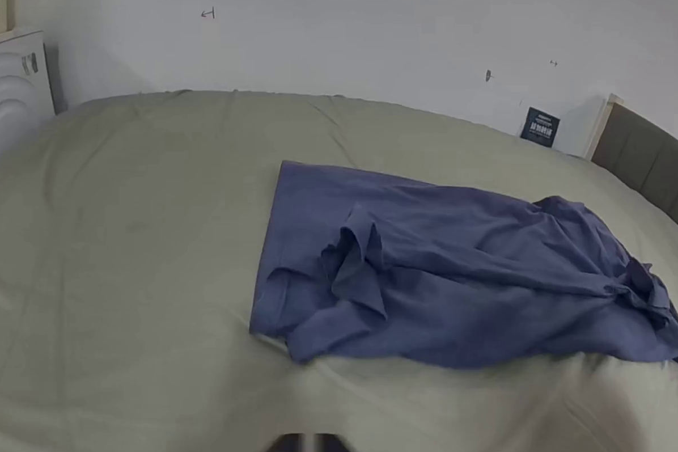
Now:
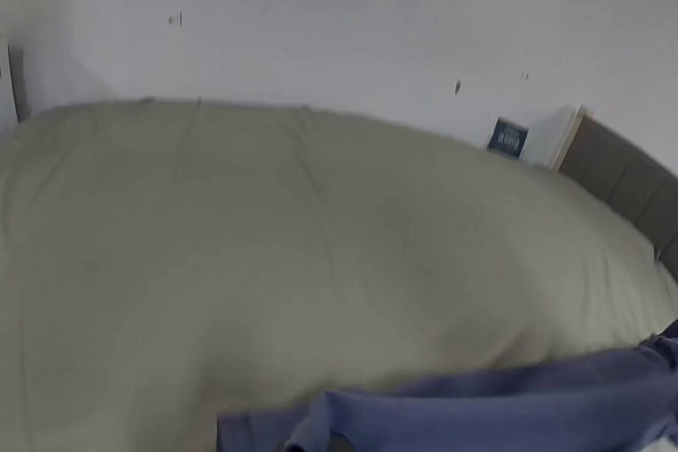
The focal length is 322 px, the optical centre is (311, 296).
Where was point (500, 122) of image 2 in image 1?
[532, 112]
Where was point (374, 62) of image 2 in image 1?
[405, 52]
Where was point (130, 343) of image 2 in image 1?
[172, 293]
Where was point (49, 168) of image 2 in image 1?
[89, 148]
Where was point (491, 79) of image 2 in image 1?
[521, 68]
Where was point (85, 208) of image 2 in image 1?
[127, 179]
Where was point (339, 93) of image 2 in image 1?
[372, 84]
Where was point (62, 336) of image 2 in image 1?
[101, 287]
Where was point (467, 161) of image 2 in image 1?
[500, 147]
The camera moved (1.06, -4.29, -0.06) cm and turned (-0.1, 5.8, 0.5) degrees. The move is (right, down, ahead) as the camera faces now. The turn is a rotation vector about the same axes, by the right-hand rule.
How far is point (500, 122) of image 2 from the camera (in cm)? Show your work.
Match in image 1: (532, 112)
Lens distortion: too large to triangulate
Depth by eye ≈ 102.4 cm
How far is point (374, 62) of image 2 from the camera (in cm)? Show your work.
Match in image 1: (405, 52)
Lens distortion: too large to triangulate
Depth by eye ≈ 87.2 cm
